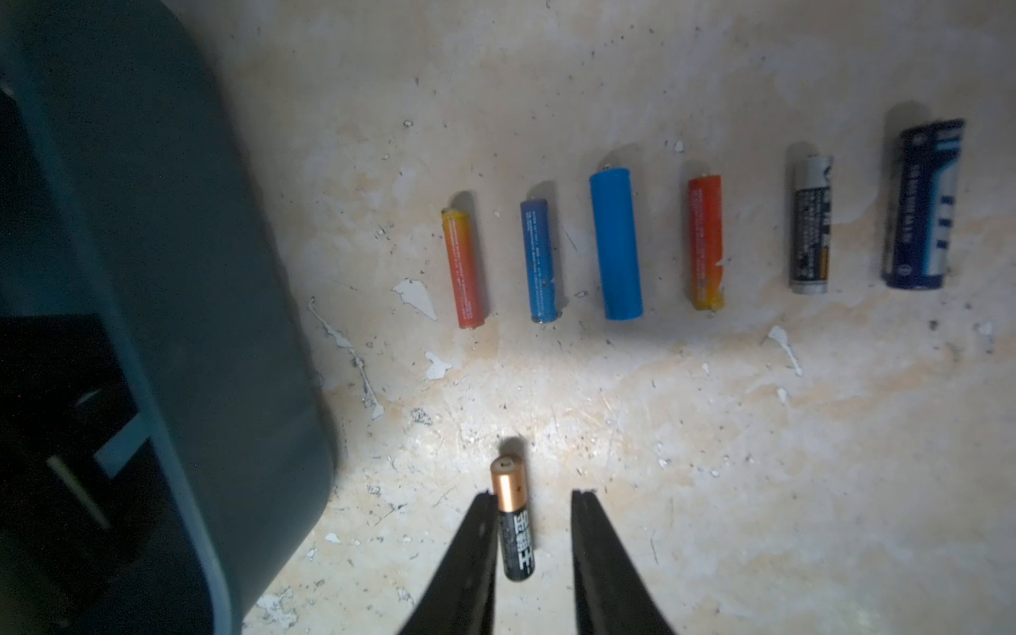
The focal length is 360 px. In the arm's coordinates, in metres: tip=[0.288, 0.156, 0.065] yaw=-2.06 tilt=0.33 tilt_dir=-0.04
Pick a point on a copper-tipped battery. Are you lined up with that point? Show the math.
Copper-tipped battery: at (514, 523)
Going straight down, the gripper lands at: (539, 418)
Offset right in the image ~ -0.009 m
Offset up in the image ~ -0.038 m
Image right, in the arm's axes = (cos(yaw), sin(yaw)) = (cos(-2.06), sin(-2.06)) = (-0.470, -0.883)
Image up, in the arm's axes = (-sin(yaw), cos(yaw)) = (0.883, -0.470)
Move = offset right * image right + offset up * image up = -0.009 * (-0.470, -0.883) + (-0.038) * (0.883, -0.470) = (-0.029, 0.026) m
Target = tip + move = (0.288, 0.156) + (-0.029, 0.026) = (0.259, 0.182) m
Distance to move = sqrt((-0.029)**2 + 0.026**2) = 0.039 m
Lined up (within 0.02 m)? 0.039 >= 0.02, so no
